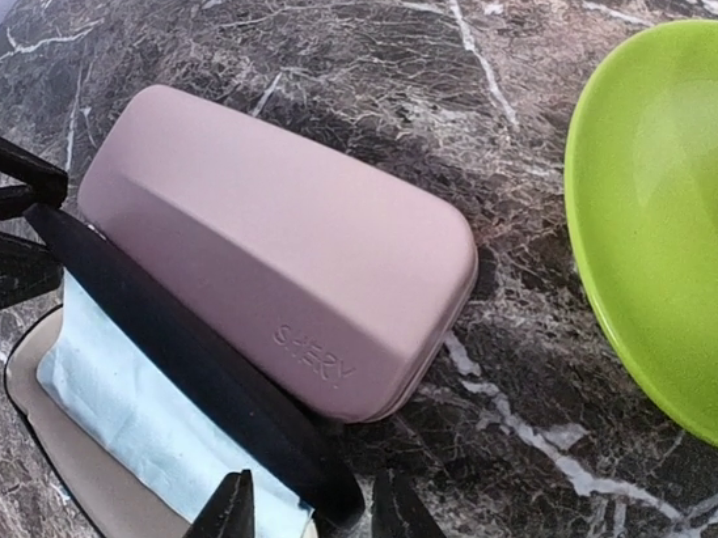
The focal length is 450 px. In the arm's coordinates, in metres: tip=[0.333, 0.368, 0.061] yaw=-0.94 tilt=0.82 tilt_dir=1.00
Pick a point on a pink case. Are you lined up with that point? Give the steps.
Pink case: at (333, 270)
Spot straight below the gripper: (312, 491)
Error right in the image ≈ 0.000 m
Error up in the image ≈ 0.057 m
Image right, in the arm's axes = (cos(yaw), sin(yaw)) = (cos(-0.94), sin(-0.94)) = (0.590, -0.808)
Image up, in the arm's axes = (-sin(yaw), cos(yaw)) = (0.808, 0.590)
Move = error right × image right + error up × image up = 0.000 × (0.590, -0.808) + 0.057 × (0.808, 0.590) = (0.046, 0.034) m
Goal = tip + move = (0.333, 0.368) + (0.046, 0.034) = (0.379, 0.402) m
Distance to move = √(0.046² + 0.034²) = 0.057 m
Lined up (within 0.02 m)? 0.057 ≥ 0.02, so no
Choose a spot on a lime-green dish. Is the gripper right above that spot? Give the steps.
Lime-green dish: at (654, 152)
Spot straight below the gripper: (312, 491)
Error right in the image ≈ 0.109 m
Error up in the image ≈ 0.092 m
Image right, in the arm's axes = (cos(yaw), sin(yaw)) = (cos(-0.94), sin(-0.94)) = (0.590, -0.808)
Image up, in the arm's axes = (-sin(yaw), cos(yaw)) = (0.808, 0.590)
Move = error right × image right + error up × image up = 0.109 × (0.590, -0.808) + 0.092 × (0.808, 0.590) = (0.139, -0.034) m
Goal = tip + move = (0.333, 0.368) + (0.139, -0.034) = (0.472, 0.334) m
Distance to move = √(0.139² + (-0.034)²) = 0.143 m
Lined up (within 0.02 m)? 0.143 ≥ 0.02, so no
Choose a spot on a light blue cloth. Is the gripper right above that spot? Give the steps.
Light blue cloth: at (94, 373)
Spot straight below the gripper: (312, 491)
Error right in the image ≈ -0.110 m
Error up in the image ≈ 0.029 m
Image right, in the arm's axes = (cos(yaw), sin(yaw)) = (cos(-0.94), sin(-0.94)) = (0.590, -0.808)
Image up, in the arm's axes = (-sin(yaw), cos(yaw)) = (0.808, 0.590)
Move = error right × image right + error up × image up = -0.110 × (0.590, -0.808) + 0.029 × (0.808, 0.590) = (-0.041, 0.106) m
Goal = tip + move = (0.333, 0.368) + (-0.041, 0.106) = (0.292, 0.474) m
Distance to move = √((-0.041)² + 0.106²) = 0.114 m
Lined up (within 0.02 m)? 0.114 ≥ 0.02, so no
